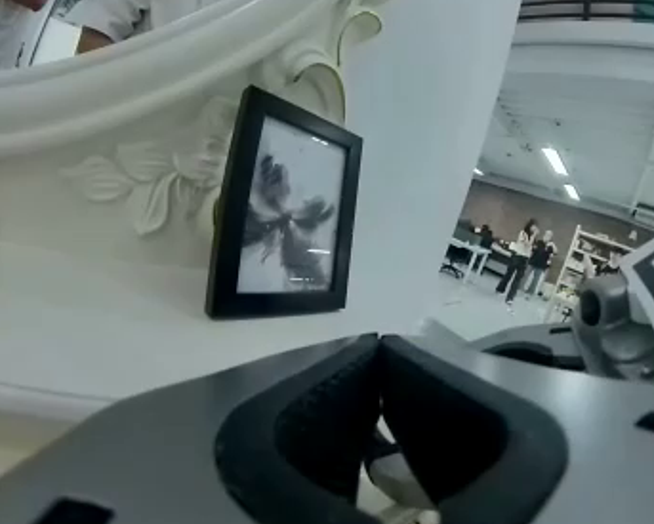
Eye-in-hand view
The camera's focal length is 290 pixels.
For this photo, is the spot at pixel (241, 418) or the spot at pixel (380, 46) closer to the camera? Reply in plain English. Comparing how far the spot at pixel (241, 418) and the spot at pixel (380, 46) are from the camera, the nearer is the spot at pixel (241, 418).
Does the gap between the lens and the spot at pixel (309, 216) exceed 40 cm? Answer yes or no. No.
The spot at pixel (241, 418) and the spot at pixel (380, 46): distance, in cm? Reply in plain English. From the spot at pixel (241, 418) to the spot at pixel (380, 46) it is 32.5 cm.
